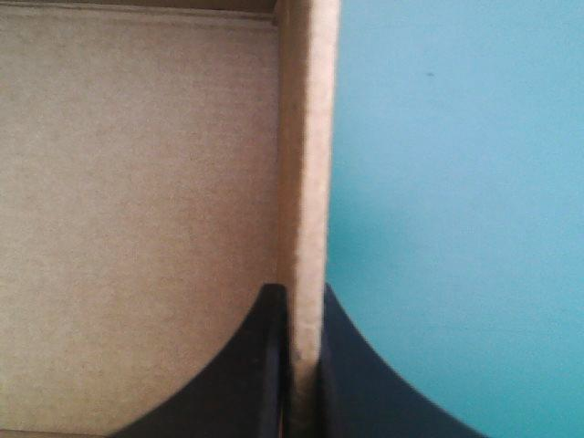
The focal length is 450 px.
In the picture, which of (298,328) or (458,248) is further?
(458,248)

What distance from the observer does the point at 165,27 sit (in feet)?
0.51

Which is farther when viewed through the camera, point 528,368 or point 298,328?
point 528,368

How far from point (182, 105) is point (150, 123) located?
1.3 cm

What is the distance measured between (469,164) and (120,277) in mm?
144

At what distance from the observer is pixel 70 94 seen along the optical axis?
15.8 centimetres

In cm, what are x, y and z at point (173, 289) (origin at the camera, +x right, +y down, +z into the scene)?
(-4.4, 3.5, 17.0)

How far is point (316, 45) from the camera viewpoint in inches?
2.97

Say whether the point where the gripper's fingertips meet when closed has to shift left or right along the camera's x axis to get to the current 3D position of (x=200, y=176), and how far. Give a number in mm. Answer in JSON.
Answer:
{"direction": "left", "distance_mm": 34}

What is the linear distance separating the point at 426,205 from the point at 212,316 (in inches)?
3.83

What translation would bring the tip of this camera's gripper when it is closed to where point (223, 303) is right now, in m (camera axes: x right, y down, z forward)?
(-0.027, 0.008, 0.049)

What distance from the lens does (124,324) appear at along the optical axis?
172 mm

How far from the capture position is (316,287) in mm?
85

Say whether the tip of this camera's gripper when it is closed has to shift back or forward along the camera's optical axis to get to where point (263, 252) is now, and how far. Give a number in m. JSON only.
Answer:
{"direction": "forward", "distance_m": 0.046}

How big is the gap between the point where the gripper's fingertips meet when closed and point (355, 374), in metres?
0.05

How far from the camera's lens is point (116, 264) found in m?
0.17

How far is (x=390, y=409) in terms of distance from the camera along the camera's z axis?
2.63 inches

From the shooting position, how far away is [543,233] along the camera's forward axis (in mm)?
189

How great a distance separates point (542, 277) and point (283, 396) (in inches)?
5.60

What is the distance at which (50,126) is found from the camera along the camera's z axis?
16.0 cm

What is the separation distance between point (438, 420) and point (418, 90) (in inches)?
5.67

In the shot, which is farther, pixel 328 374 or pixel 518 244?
pixel 518 244

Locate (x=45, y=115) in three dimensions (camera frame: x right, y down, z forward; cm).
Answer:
(-8.6, -2.9, 15.9)

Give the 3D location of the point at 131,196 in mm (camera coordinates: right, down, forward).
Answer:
(-58, 0, 164)
